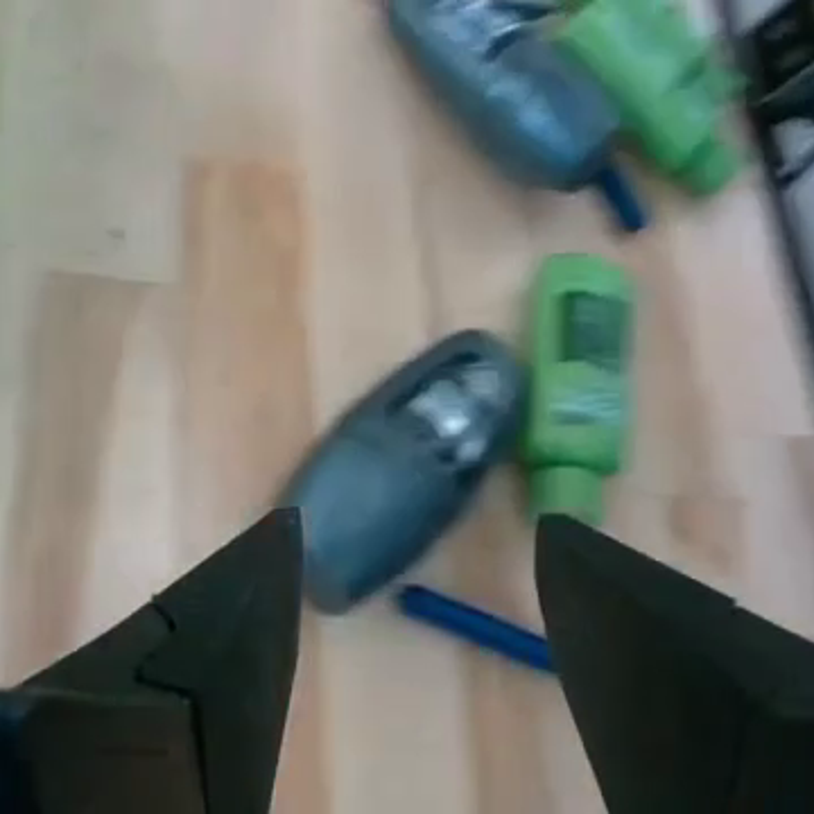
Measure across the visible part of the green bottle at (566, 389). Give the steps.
Physical span ≈ 3.8 cm
Edge pixels: (526, 388), (633, 391)
Span in pixels = √((633 - 526)² + (391 - 388)²) = 107 px
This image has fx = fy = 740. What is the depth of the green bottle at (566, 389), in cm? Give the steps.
Depth = focal length · physical span / span in pixels = 740 · 3.8 / 107 = 26.3 cm
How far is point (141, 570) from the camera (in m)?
0.201
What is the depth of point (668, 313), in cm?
30.3
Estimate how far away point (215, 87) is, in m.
0.261
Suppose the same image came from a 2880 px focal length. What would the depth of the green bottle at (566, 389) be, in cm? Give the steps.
Depth = focal length · physical span / span in pixels = 2880 · 3.8 / 107 = 102.3 cm
